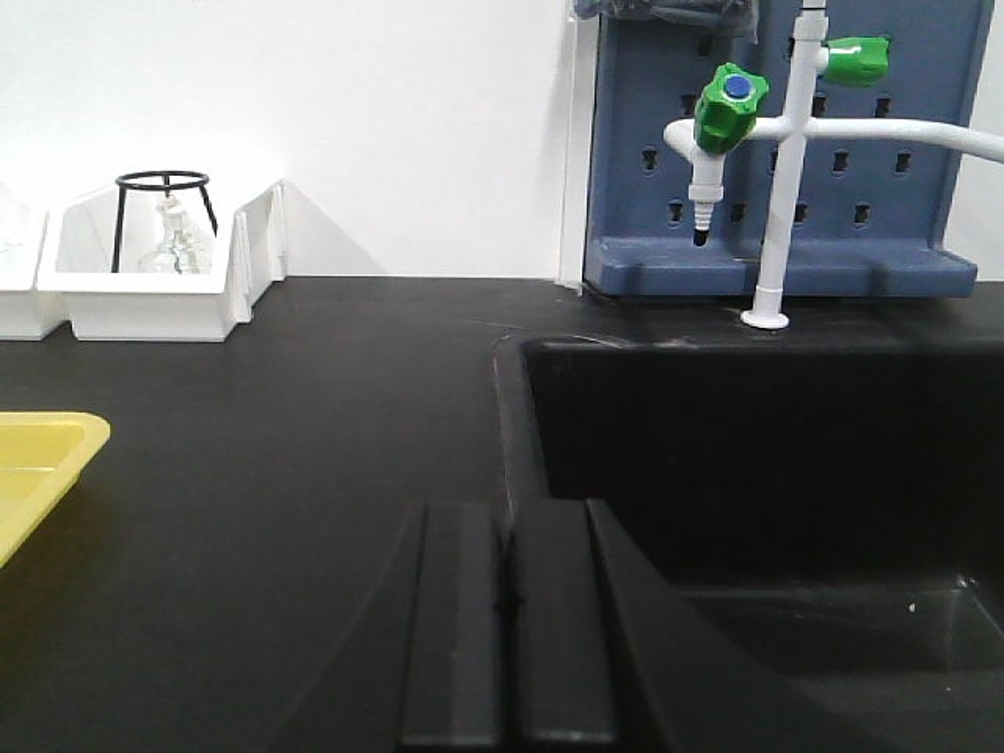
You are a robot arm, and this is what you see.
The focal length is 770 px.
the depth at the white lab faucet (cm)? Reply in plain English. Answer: Roughly 61 cm.
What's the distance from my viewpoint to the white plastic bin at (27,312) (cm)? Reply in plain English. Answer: I'd say 69 cm.
